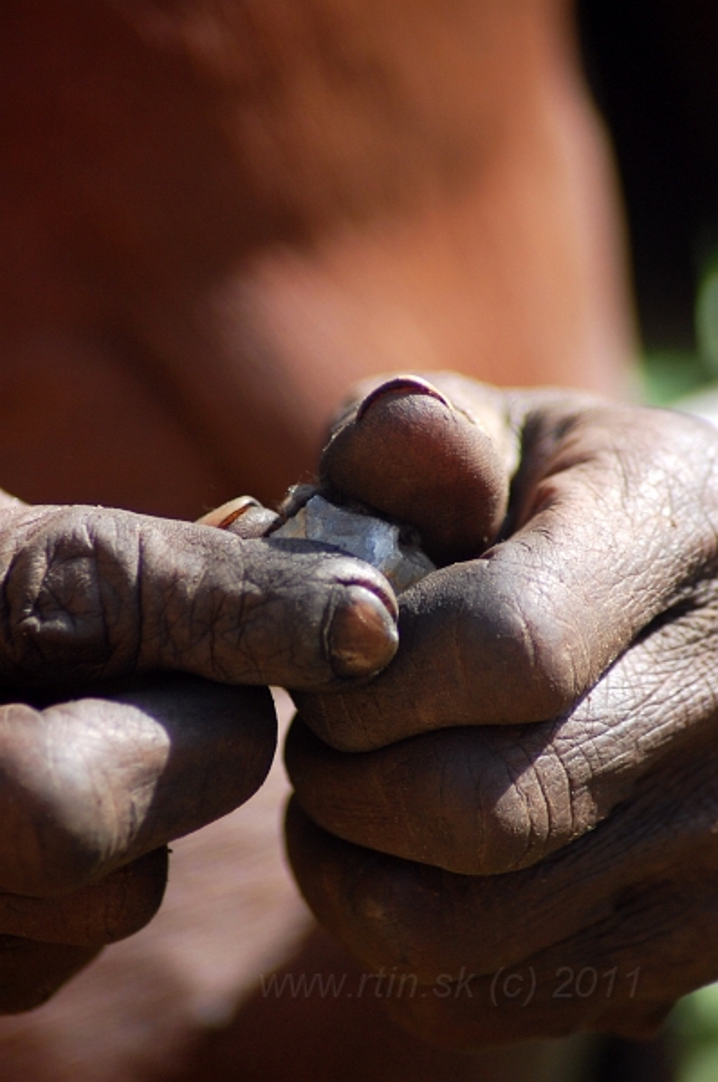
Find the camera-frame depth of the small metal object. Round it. Roughly 0.23 metres from the viewpoint.
